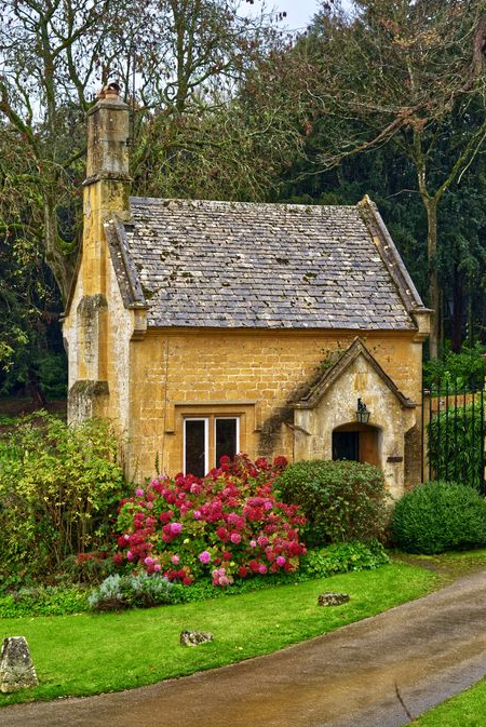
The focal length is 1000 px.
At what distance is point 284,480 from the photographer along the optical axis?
17774 mm

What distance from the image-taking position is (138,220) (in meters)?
20.7

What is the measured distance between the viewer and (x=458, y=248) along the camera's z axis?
129ft

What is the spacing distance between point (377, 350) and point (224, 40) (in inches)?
537

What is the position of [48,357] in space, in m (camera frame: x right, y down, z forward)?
(-9.40, -0.31, 48.37)

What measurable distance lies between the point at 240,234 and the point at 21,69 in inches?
407

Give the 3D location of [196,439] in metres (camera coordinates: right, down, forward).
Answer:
(-0.90, 1.45, 19.21)

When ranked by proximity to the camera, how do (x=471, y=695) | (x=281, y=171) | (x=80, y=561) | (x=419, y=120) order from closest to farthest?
(x=471, y=695) → (x=419, y=120) → (x=80, y=561) → (x=281, y=171)

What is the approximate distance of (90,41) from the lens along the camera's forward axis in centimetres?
2908

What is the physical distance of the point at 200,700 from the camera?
11251mm

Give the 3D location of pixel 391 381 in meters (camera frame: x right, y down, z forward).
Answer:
(2.89, 0.36, 19.48)

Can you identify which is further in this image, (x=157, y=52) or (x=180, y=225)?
(x=157, y=52)

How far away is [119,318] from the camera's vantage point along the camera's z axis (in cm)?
1935

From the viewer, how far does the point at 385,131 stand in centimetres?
1214

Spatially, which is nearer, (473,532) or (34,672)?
(34,672)

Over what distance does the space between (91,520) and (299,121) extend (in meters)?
19.7

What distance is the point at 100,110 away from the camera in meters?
20.5

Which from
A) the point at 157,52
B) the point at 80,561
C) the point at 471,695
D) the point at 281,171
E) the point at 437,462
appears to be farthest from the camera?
the point at 281,171

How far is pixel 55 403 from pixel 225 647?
124ft

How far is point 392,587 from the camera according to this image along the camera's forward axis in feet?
51.4

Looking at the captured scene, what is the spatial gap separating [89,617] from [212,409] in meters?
5.35

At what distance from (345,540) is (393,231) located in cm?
2389

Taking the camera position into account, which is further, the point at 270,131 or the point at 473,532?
the point at 270,131
